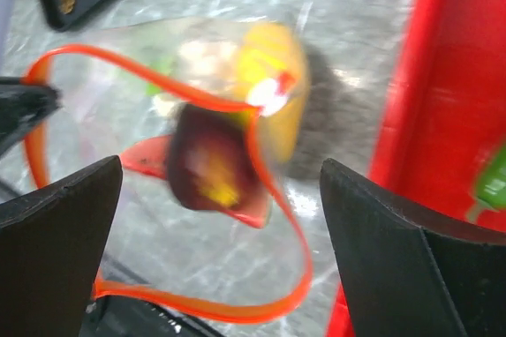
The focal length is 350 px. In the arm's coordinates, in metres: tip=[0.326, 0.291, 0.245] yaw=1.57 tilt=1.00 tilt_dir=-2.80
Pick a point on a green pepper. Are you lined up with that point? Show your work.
Green pepper: pixel (491, 182)
Where the gripper would land if lowered straight down: (331, 149)
Gap right in the picture: about 0.128 m
Gap up in the picture: about -0.023 m
Picture right, in the arm's axes = (cos(yaw), sin(yaw)) = (cos(1.57), sin(1.57)) = (0.001, 1.000)
Picture up, in the arm's axes = (-sin(yaw), cos(yaw)) = (-1.000, 0.001)
Move = gap right * picture right + gap up * picture up = 0.128 * (0.001, 1.000) + (-0.023) * (-1.000, 0.001) = (0.023, 0.128) m
Target = tip + move = (0.326, 0.291) + (0.023, 0.128) = (0.349, 0.419) m
Length of the move = sqrt(0.023^2 + 0.128^2) = 0.130 m
Lined up (within 0.02 m)? 0.130 >= 0.02, so no
